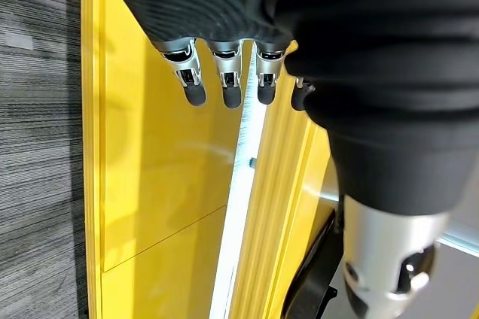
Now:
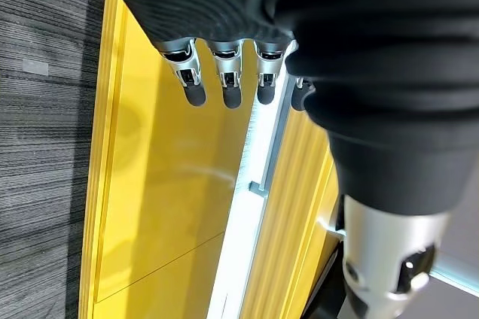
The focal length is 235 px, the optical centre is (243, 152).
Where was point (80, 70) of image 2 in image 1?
[66, 43]
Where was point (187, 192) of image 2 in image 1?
[185, 165]
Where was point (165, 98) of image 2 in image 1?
[154, 67]
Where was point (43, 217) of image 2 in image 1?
[44, 195]
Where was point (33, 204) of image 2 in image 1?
[33, 182]
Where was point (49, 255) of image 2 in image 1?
[55, 231]
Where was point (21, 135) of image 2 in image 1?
[12, 112]
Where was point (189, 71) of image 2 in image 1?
on the gripper
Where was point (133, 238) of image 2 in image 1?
[134, 211]
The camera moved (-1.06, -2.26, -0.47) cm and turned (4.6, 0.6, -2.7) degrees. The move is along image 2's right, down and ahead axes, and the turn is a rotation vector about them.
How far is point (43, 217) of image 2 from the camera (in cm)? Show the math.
In image 1: (44, 195)
Lens distortion: small
Without the rotation = (44, 195) rotated by (-4.6, -0.6, 2.7) degrees = (34, 205)
Disparity in y = 205 − 217 = -12 px
Pixels from centre = 205 − 152 = 53 px
Depth = (focal length × move down − pixels from centre × move ahead) ÷ disparity = (235 × (-2.26) − 53 × (-0.47)) ÷ (-12) = (-531.1 − (-24.91)) ÷ (-12) = -506.19 ÷ (-12) = 42.2 cm
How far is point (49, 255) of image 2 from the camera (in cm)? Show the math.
In image 1: (55, 231)
Lens distortion: small
Without the rotation = (55, 231) rotated by (-4.6, -0.6, 2.7) degrees = (41, 244)
Disparity in y = 244 − 255 = -11 px
Pixels from centre = 244 − 152 = 92 px
Depth = (focal length × move down − pixels from centre × move ahead) ÷ disparity = (235 × (-2.26) − 92 × (-0.47)) ÷ (-11) = (-531.1 − (-43.24)) ÷ (-11) = -487.86 ÷ (-11) = 44.4 cm
